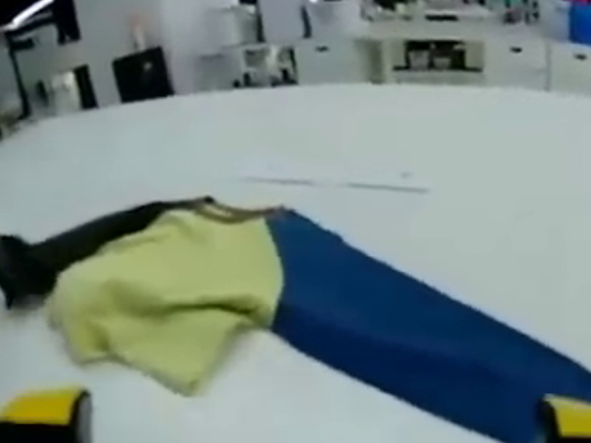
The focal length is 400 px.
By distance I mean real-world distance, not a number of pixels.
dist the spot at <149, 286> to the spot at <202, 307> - 0.059 meters.
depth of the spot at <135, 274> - 0.381 meters.
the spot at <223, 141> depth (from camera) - 0.822 meters.
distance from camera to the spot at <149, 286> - 0.367 meters.
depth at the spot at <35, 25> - 4.821 meters.
